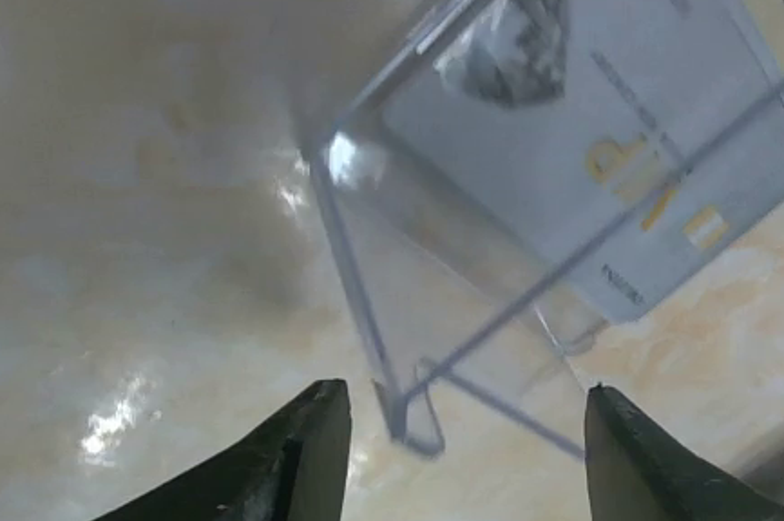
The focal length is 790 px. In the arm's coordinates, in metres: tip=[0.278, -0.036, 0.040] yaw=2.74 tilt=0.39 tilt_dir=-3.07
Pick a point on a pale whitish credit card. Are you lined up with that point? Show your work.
Pale whitish credit card: pixel (603, 69)
Spot straight below the gripper: (414, 314)
Error right in the image ~ 0.038 m
Error up in the image ~ 0.051 m
Image right, in the arm's axes = (cos(yaw), sin(yaw)) = (cos(2.74), sin(2.74)) = (-0.920, 0.391)
Image up, in the arm's axes = (-sin(yaw), cos(yaw)) = (-0.391, -0.920)
Move = error right * image right + error up * image up = 0.038 * (-0.920, 0.391) + 0.051 * (-0.391, -0.920) = (-0.055, -0.032) m
Target = tip + move = (0.278, -0.036) + (-0.055, -0.032) = (0.223, -0.068) m
Length of the move = sqrt((-0.055)**2 + (-0.032)**2) = 0.064 m
Lined up (within 0.02 m)? 0.064 >= 0.02, so no
